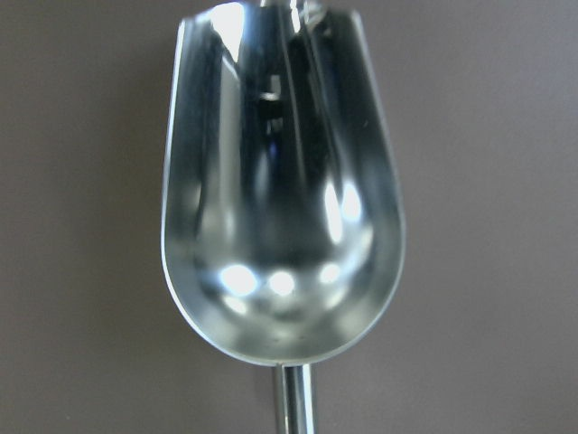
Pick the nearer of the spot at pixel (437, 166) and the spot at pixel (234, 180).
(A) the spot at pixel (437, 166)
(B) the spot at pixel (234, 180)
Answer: B
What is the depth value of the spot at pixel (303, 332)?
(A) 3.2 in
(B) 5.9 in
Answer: B
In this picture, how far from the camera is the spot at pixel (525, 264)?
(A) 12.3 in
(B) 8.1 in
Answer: B
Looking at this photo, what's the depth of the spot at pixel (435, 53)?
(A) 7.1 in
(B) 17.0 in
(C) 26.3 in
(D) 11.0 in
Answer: A
